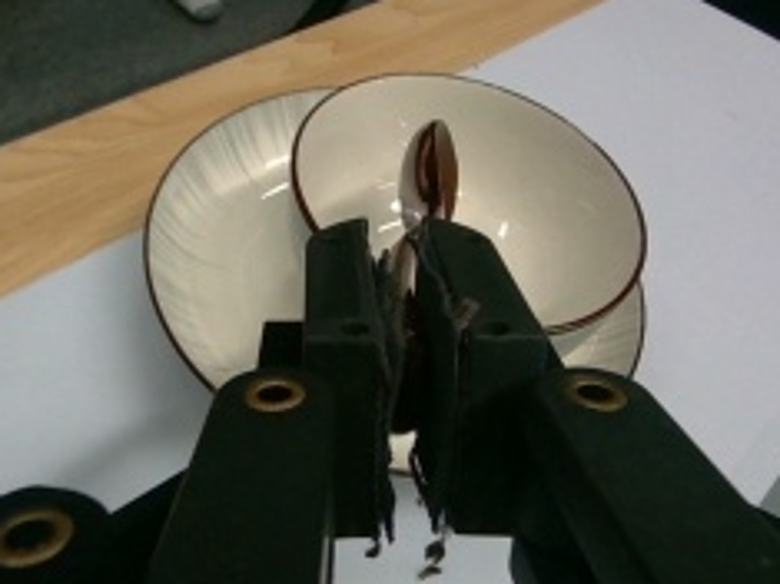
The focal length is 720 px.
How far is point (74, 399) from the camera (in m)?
0.240
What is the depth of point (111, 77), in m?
1.356
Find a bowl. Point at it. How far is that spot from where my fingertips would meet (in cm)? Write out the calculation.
Where the fingertips would meet: pixel (386, 307), depth ≈ 11.4 cm
Bowl: pixel (546, 200), depth ≈ 25.5 cm
Ahead = object depth - fingertip depth = 25.5 - 11.4 = 14.1 cm
Right of the fingertips ≈ 6.8 cm
Down from the fingertips ≈ -2.8 cm
Straight-line distance = sqrt(ahead^2 + right^2 + down^2) = sqrt(14.1^2 + 6.8^2 + (-2.8)^2) = 15.9 cm
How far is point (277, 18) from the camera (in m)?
1.555
